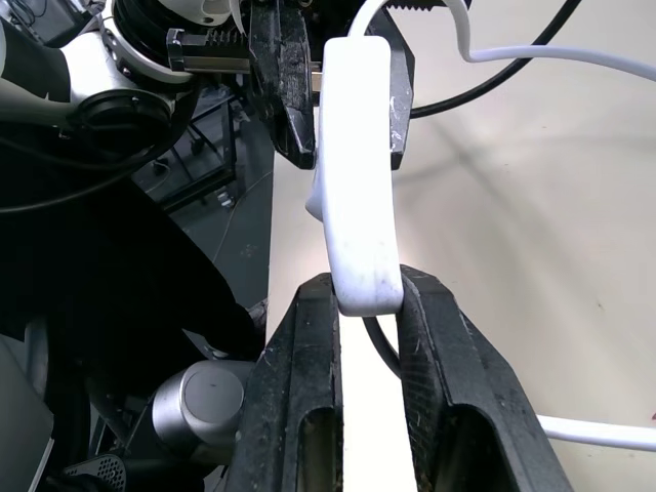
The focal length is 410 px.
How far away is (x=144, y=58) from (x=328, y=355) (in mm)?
238

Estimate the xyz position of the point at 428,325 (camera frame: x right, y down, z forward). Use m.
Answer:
(0.018, 0.014, 0.070)

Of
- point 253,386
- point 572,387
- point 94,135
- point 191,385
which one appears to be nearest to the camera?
point 253,386

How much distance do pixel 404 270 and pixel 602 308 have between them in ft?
0.471

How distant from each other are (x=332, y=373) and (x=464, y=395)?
0.79 inches

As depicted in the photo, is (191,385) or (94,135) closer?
(94,135)

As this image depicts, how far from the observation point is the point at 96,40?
251 mm

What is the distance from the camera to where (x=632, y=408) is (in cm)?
15.1

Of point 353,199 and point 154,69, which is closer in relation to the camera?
point 353,199

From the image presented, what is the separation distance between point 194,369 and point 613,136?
39.0cm

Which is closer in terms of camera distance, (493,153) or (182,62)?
(182,62)

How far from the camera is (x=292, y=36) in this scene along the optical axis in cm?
11.4

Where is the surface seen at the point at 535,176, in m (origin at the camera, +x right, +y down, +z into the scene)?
(0.125, -0.040, 0.236)

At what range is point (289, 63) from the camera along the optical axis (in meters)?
0.110

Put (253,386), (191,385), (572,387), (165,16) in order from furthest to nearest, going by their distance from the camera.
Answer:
(191,385)
(165,16)
(572,387)
(253,386)

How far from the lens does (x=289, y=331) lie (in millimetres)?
71

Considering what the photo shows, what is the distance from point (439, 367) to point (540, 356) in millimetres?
139

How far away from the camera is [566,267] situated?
0.195 metres

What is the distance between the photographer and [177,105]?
0.279 m

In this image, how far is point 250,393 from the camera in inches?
2.44

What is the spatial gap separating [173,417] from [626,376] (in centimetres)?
35.4

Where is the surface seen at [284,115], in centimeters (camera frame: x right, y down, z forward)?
(-1.0, -3.4, 10.4)

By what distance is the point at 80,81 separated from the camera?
254mm
